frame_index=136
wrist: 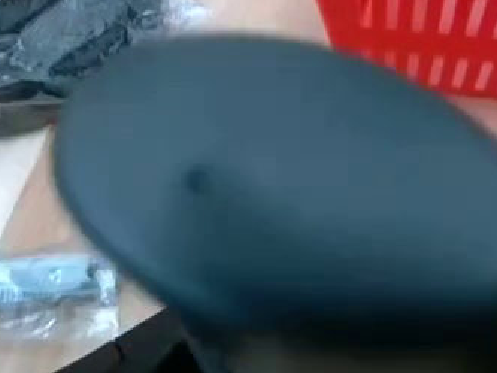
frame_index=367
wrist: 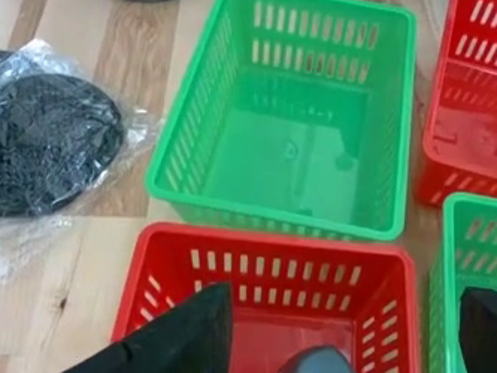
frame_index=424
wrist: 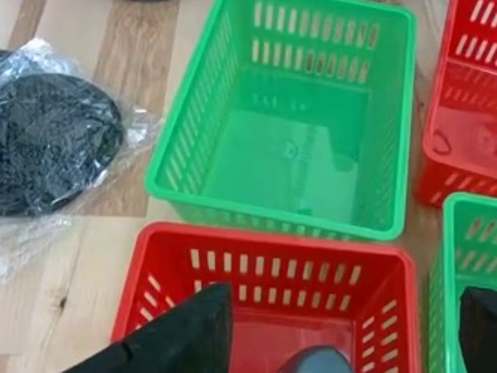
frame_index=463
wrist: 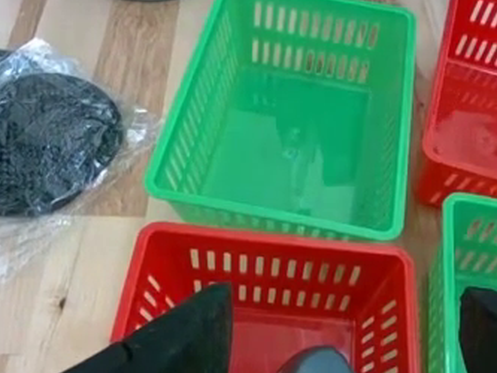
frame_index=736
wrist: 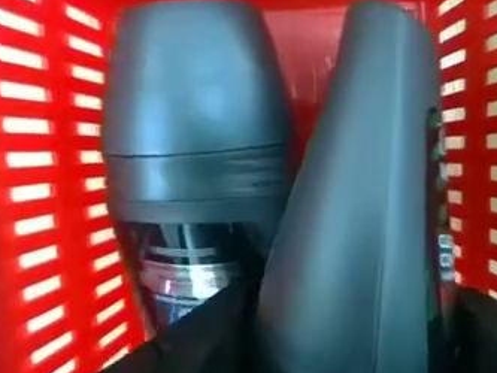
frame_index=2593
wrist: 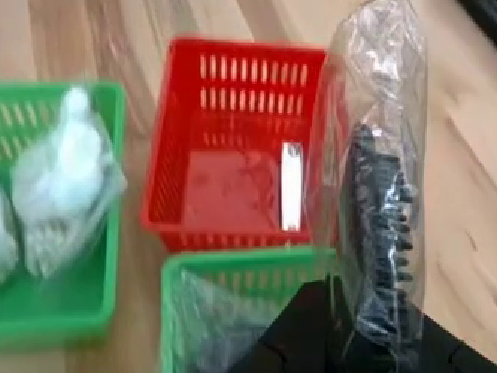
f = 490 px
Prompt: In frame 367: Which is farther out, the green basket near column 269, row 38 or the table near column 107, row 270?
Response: the green basket

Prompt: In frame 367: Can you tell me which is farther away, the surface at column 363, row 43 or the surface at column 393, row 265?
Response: the surface at column 363, row 43

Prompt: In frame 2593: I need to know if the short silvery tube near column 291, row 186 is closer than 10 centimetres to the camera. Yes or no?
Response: no

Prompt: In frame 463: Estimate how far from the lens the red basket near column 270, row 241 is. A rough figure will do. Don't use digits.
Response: twenty centimetres

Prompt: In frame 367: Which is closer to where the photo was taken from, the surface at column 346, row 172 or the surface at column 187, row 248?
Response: the surface at column 187, row 248

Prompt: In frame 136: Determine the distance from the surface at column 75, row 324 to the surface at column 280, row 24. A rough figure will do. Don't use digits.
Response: thirteen centimetres

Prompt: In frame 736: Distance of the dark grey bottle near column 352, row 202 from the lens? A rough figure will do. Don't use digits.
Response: eight centimetres

